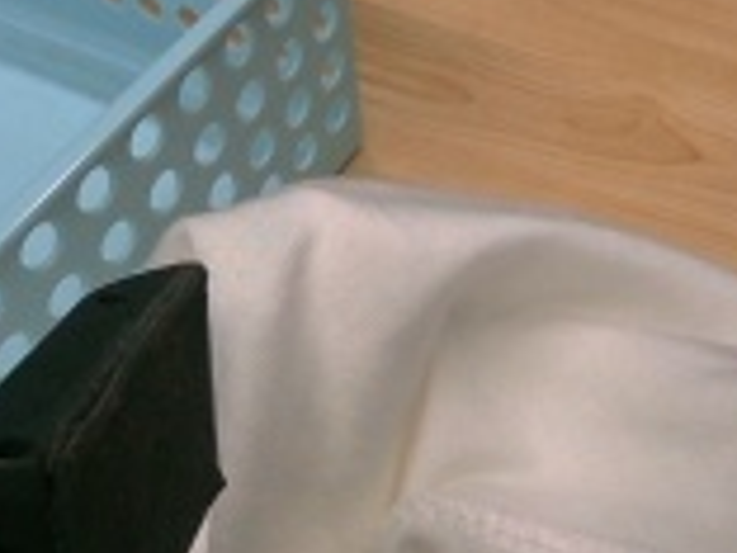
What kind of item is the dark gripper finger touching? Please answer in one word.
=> Cloth
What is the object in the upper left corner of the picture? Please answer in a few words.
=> A light blue plastic basket
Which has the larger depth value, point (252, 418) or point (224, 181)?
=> point (224, 181)
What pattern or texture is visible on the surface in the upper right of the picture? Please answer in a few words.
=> Wood grain
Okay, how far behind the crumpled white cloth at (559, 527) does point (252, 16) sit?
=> 9.8 centimeters
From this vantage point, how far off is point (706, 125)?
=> 28.3 centimeters
